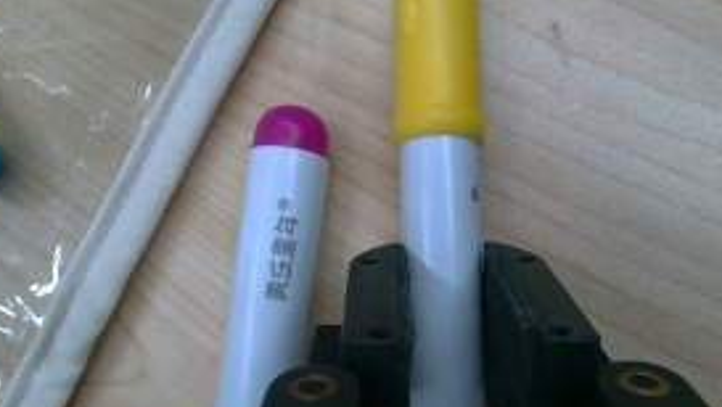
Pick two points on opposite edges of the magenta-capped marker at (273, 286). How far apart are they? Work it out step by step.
Physical span ≈ 1.4 cm
Edges: (234, 281), (312, 292)
Apparent span = √((312 - 234)² + (292 - 281)²) = 79 px
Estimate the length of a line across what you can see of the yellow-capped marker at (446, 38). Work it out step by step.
Physical span ≈ 1.3 cm
Edges: (395, 38), (477, 38)
Apparent span = 477 - 395 = 82 px
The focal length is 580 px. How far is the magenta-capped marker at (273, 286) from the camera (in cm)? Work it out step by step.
Distance = focal length · physical span / apparent span = 580 · 1.4 / 79 = 10.3 cm
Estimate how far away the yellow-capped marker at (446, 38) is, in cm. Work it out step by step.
Distance = focal length · physical span / apparent span = 580 · 1.3 / 82 = 9.2 cm
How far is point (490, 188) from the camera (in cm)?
11.4
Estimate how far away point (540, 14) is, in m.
0.116
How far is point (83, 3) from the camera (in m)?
0.127
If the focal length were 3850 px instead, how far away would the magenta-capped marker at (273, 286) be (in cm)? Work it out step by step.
Distance = focal length · physical span / apparent span = 3850 · 1.4 / 79 = 68.2 cm
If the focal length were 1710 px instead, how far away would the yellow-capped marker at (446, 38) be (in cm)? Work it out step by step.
Distance = focal length · physical span / apparent span = 1710 · 1.3 / 82 = 27.1 cm
